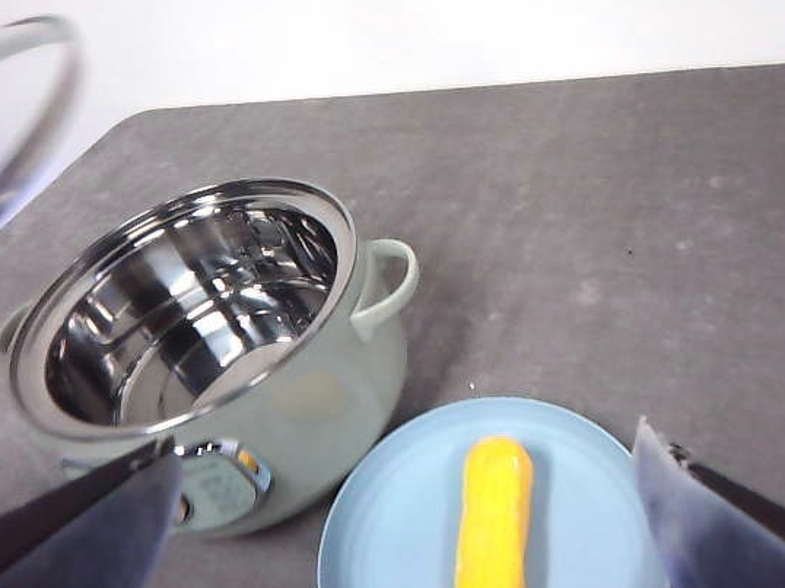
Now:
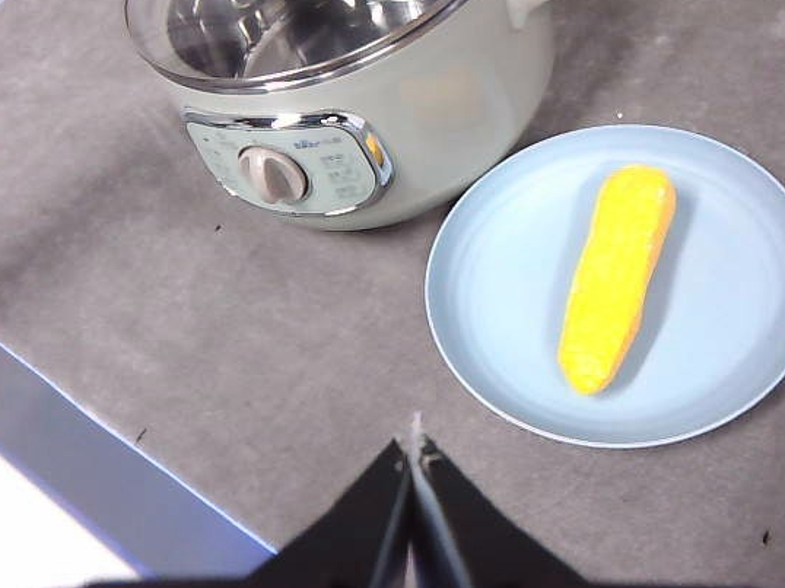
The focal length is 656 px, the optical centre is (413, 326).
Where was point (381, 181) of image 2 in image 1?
[262, 489]
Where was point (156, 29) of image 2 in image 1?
[33, 380]
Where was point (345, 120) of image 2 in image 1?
[220, 446]
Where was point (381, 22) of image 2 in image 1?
[251, 329]
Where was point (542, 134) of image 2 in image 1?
[409, 412]
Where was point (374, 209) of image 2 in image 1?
[258, 514]
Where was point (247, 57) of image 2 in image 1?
[122, 390]
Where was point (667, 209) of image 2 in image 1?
[525, 474]
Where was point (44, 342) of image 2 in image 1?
out of view
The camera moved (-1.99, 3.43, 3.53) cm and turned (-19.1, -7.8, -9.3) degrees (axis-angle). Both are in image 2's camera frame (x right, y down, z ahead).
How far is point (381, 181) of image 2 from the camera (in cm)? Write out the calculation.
In image 1: (262, 489)
Lens distortion: small
With the camera's turn undone = (262, 489) rotated by (19.1, 7.8, 9.3) degrees = (350, 248)
Parallax in y = 248 - 181 = 67 px
Pixels from centre = 248 - 326 = -78 px
Depth = (focal length * move down - pixels from centre * move ahead) / parallax = (656 * 3.43 - (-78) * 3.53) / 67 = (2250.08 - (-275.34)) / 67 = 2525.42 / 67 = 37.7 cm
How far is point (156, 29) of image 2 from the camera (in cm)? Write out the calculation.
In image 1: (33, 380)
Lens distortion: small
With the camera's turn undone = (33, 380) rotated by (19.1, 7.8, 9.3) degrees = (145, 107)
Parallax in y = 107 - 29 = 78 px
Pixels from centre = 107 - 326 = -219 px
Depth = (focal length * move down - pixels from centre * move ahead) / parallax = (656 * 3.43 - (-219) * 3.53) / 78 = (2250.08 - (-773.07)) / 78 = 3023.15 / 78 = 38.8 cm
